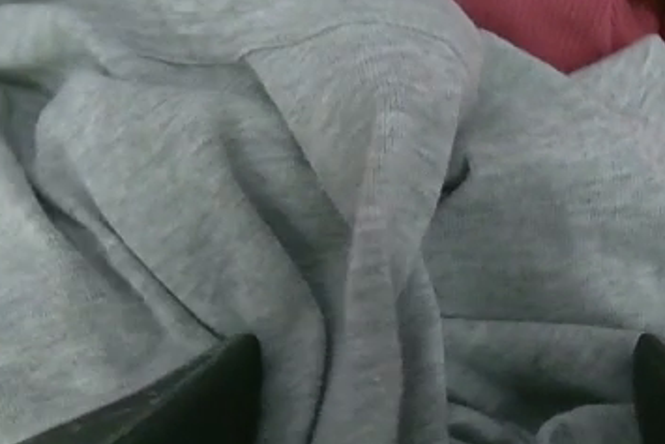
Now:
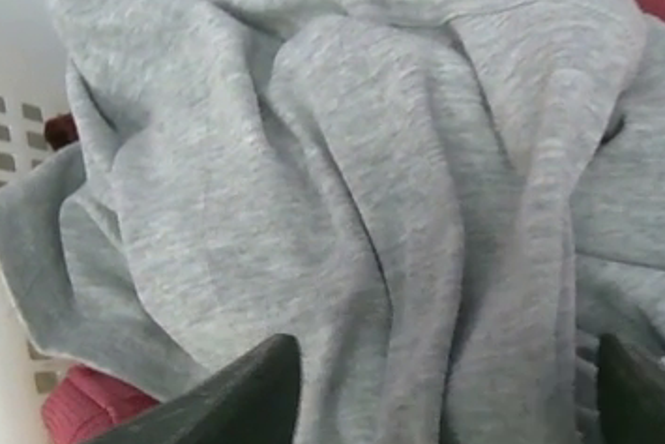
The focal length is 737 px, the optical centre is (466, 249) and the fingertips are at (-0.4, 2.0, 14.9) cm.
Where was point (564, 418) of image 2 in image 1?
out of view
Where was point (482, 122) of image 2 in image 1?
[304, 182]
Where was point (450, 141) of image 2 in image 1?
[271, 211]
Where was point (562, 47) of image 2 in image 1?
[378, 84]
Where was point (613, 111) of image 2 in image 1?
[452, 153]
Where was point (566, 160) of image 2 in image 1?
[395, 226]
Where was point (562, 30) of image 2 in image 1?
[375, 62]
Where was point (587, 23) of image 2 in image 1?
[405, 47]
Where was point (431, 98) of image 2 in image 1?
[236, 167]
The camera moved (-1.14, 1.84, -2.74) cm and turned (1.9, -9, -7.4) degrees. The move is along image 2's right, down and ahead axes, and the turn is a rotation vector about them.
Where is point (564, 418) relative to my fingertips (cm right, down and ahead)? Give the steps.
Match in image 1: out of view, so can't triangulate
Depth by eye ≈ 14.3 cm
Right of the camera = (x − centre x) × depth / focal length = (564 − 466) × 14.3 / 737 = 1.9 cm
Down from the camera = (y − centre y) × depth / focal length = (418 − 249) × 14.3 / 737 = 3.3 cm
Offset = (right, down, depth) − fingertips = (1.9, 3.3, 14.3) − (-0.4, 2.0, 14.9) = (2.3, 1.3, -0.6) cm
Is that point where the fingertips would close? maybe
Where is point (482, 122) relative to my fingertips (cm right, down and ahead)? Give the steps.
Match in image 1: (304, 182)
Lens distortion: small
Without the rotation = (304, 182) rotated by (-1.9, 9, 7.4) degrees = (430, 195)
Shift in y = 195 − 122 = 73 px
Pixels from centre = 195 − 249 = -54 px
Depth = (focal length × move down − pixels from centre × move ahead) / shift = (737 × 1.84 − (-54) × (-2.74)) / 73 = (1356.08 − 147.96) / 73 = 1208.12 / 73 = 16.5 cm
Right of the camera = (x − centre x) × depth / focal length = (482 − 466) × 16.5 / 737 = 0.4 cm
Down from the camera = (y − centre y) × depth / focal length = (122 − 249) × 16.5 / 737 = -2.8 cm
Offset = (right, down, depth) − fingertips = (0.4, -2.8, 16.5) − (-0.4, 2.0, 14.9) = (0.8, -4.8, 1.6) cm
Is that point where the fingertips would close? no
